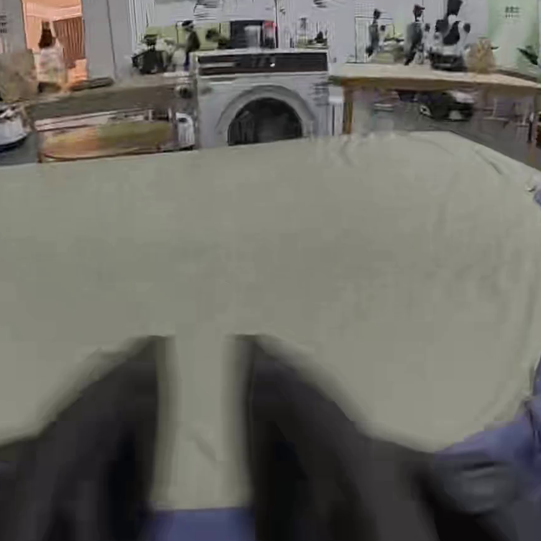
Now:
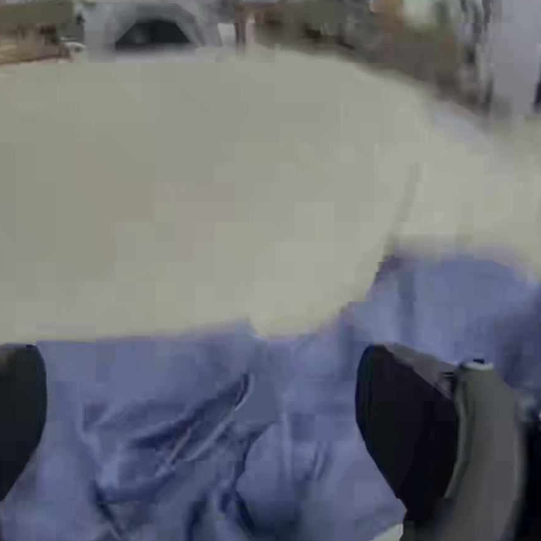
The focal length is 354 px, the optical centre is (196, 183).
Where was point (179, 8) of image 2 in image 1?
[287, 88]
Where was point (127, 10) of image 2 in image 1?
[237, 92]
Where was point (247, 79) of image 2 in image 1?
[366, 179]
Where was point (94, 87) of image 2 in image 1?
[229, 200]
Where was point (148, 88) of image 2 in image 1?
[280, 201]
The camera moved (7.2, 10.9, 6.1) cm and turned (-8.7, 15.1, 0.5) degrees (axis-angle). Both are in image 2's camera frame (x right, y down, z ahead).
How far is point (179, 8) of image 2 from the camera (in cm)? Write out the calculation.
Same point in image 1: (287, 88)
Lens distortion: too large to triangulate
Depth by eye: about 137.1 cm
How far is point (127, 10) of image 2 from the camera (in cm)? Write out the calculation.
Same point in image 1: (237, 92)
Lens distortion: too large to triangulate
Depth by eye: about 131.6 cm
